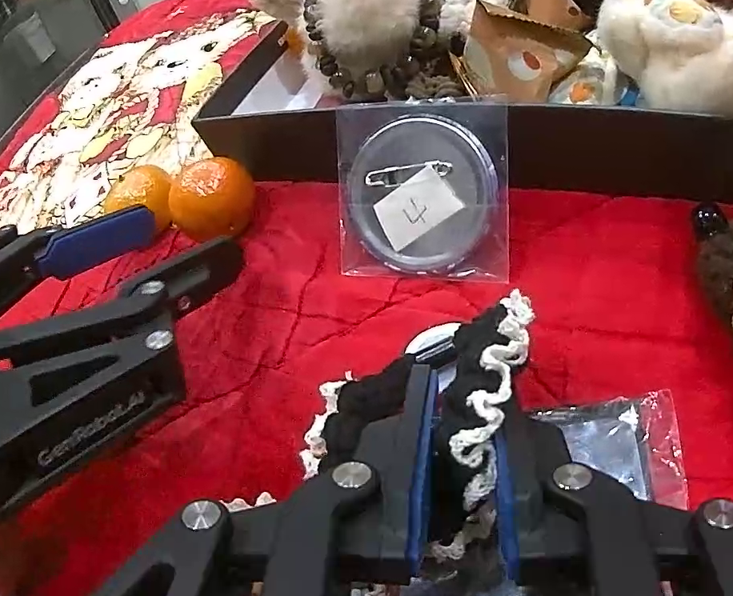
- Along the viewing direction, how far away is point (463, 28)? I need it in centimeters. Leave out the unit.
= 18.6
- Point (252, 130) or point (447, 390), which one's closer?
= point (447, 390)
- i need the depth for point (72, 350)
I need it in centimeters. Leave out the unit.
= 11.8
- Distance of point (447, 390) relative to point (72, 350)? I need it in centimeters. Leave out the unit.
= 10.0
